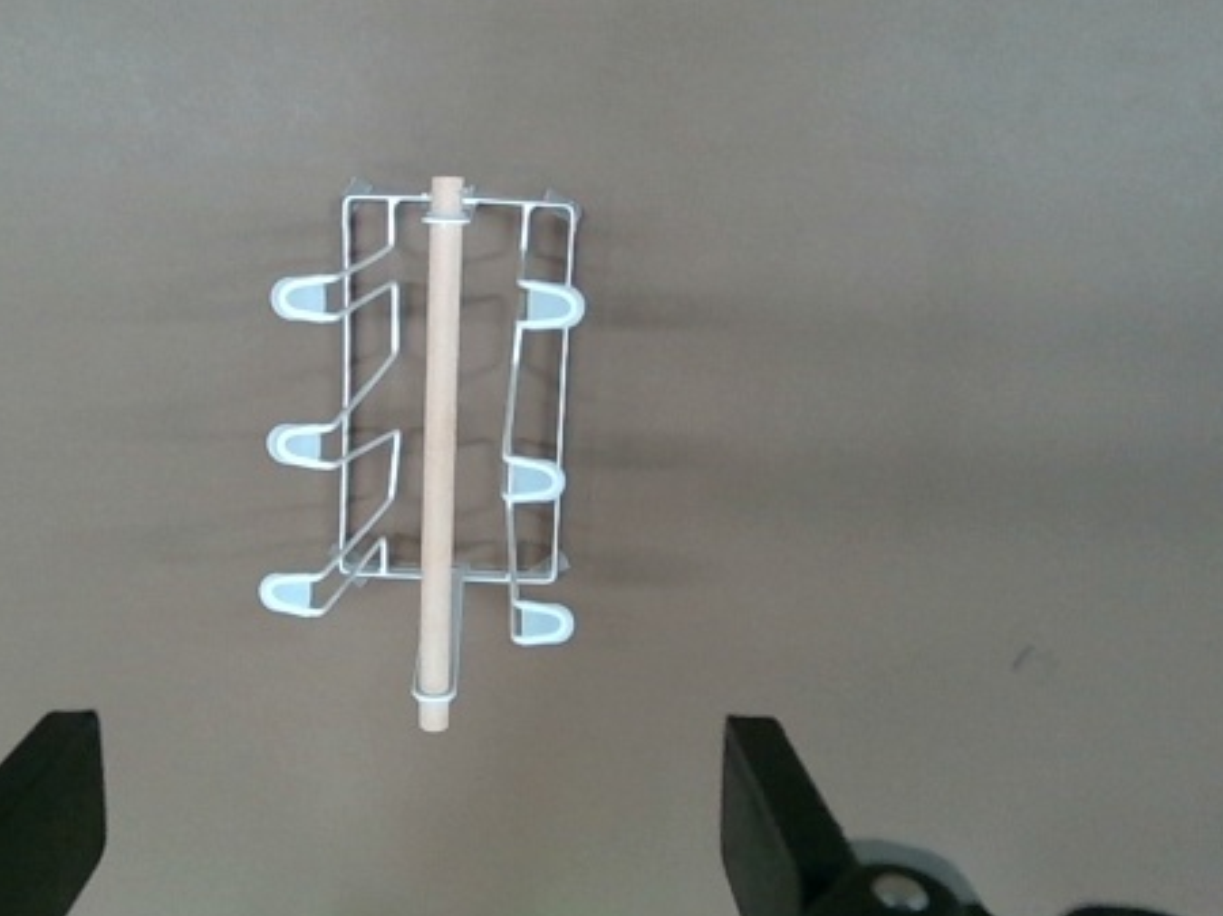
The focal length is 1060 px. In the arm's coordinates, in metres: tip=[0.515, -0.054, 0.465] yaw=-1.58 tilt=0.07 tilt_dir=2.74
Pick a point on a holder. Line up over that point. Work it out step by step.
Holder: at (438, 430)
Spot straight below the gripper: (483, 365)
Gap right in the picture ≈ -0.015 m
Gap up in the picture ≈ -0.004 m
Picture right, in the arm's axes = (cos(yaw), sin(yaw)) = (cos(-1.58), sin(-1.58)) = (-0.009, -1.000)
Picture up, in the arm's axes = (-sin(yaw), cos(yaw)) = (1.000, -0.009)
Move = gap right × picture right + gap up × picture up = -0.015 × (-0.009, -1.000) + (-0.004) × (1.000, -0.009) = (-0.004, 0.015) m
Goal = tip + move = (0.515, -0.054) + (-0.004, 0.015) = (0.511, -0.039) m
Distance to move = √((-0.004)² + 0.015²) = 0.016 m
Lined up before moving (within 0.02 m)? 0.016 < 0.02, so yes
